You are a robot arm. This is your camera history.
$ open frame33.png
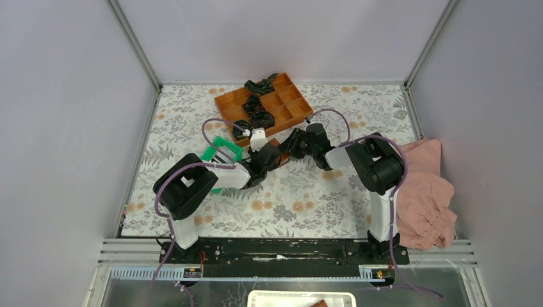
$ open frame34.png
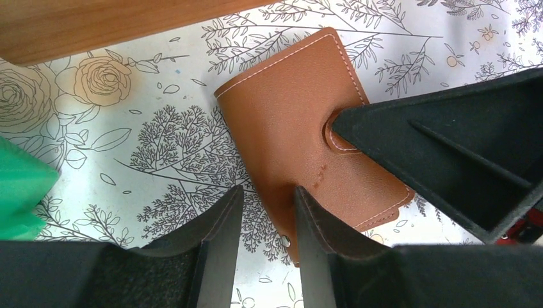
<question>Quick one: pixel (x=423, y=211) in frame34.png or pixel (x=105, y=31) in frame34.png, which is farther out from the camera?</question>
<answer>Pixel (x=423, y=211) in frame34.png is farther.</answer>
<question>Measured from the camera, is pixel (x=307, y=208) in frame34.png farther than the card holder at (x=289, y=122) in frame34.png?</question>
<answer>no</answer>
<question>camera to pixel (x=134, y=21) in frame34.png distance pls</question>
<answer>Maybe 0.137m.</answer>
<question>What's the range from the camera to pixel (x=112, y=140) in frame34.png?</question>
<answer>About 0.140m from the camera.</answer>
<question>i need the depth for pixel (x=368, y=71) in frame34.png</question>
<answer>About 0.179m.</answer>
